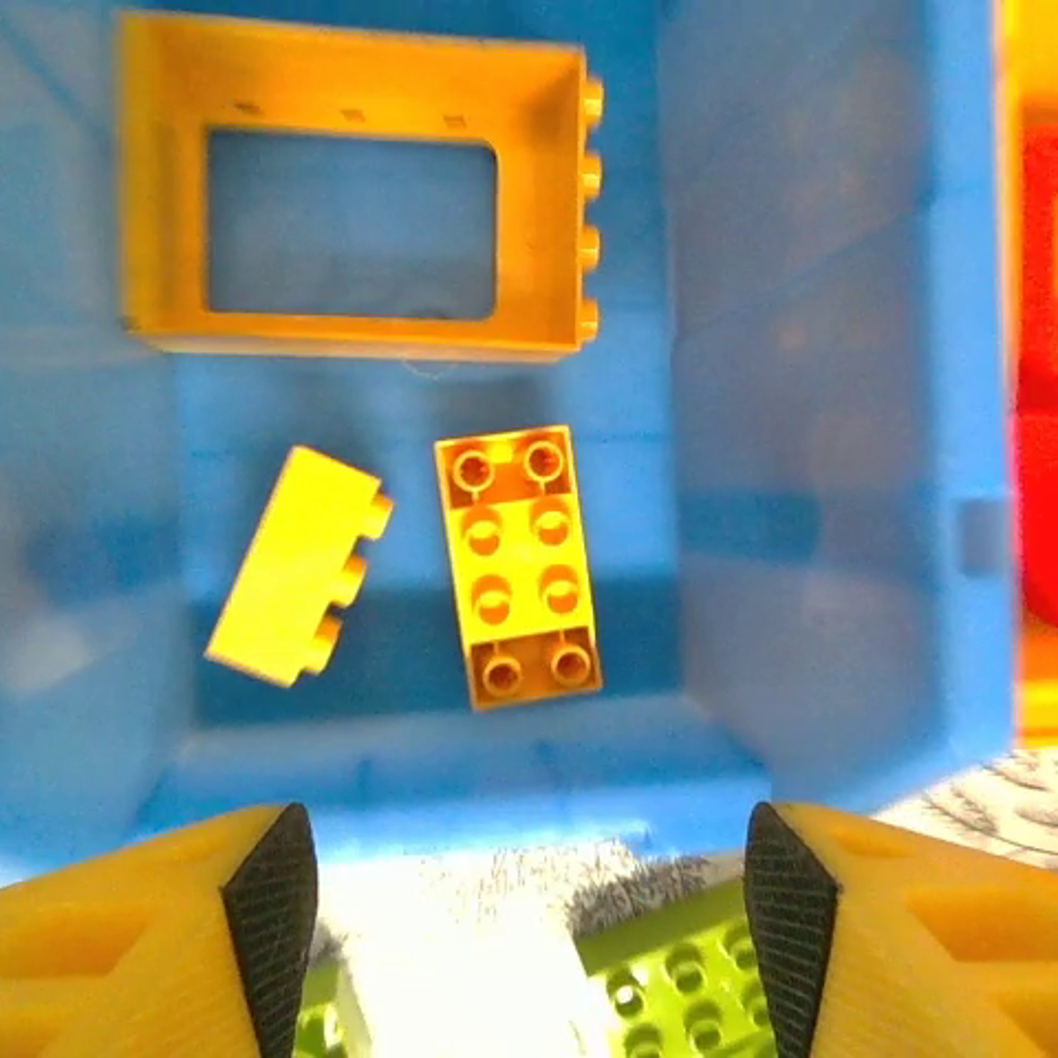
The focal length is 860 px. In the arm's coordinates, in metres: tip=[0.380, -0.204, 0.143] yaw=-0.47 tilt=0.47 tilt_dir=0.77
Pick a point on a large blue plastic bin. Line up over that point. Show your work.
Large blue plastic bin: at (783, 402)
Spot straight below the gripper: (447, 660)
Gap right in the image: about 0.060 m
Gap up in the image: about 0.058 m
Image right, in the arm's axes = (cos(yaw), sin(yaw)) = (cos(-0.47), sin(-0.47)) = (0.892, -0.453)
Image up, in the arm's axes = (-sin(yaw), cos(yaw)) = (0.453, 0.892)
Move = gap right * image right + gap up * image up = 0.060 * (0.892, -0.453) + 0.058 * (0.453, 0.892) = (0.080, 0.025) m
Goal = tip + move = (0.380, -0.204) + (0.080, 0.025) = (0.460, -0.179) m
Length of the move = sqrt(0.080^2 + 0.025^2) = 0.084 m
Already lined up (within 0.02 m)? 0.084 >= 0.02, so no
